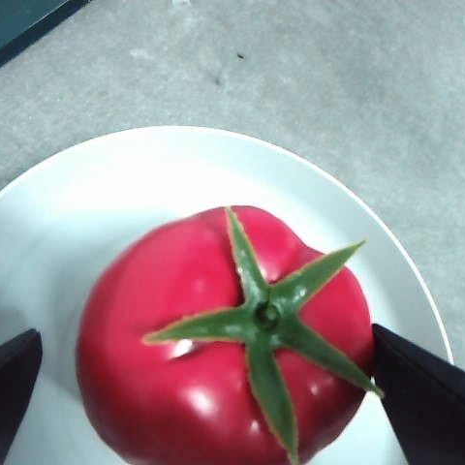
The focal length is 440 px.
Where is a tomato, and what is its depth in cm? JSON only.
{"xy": [197, 396], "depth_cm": 8.5}
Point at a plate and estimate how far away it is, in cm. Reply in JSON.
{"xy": [20, 268], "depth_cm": 15.9}
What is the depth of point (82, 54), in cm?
21.4
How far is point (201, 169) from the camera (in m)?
0.192
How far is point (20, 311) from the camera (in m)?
0.155
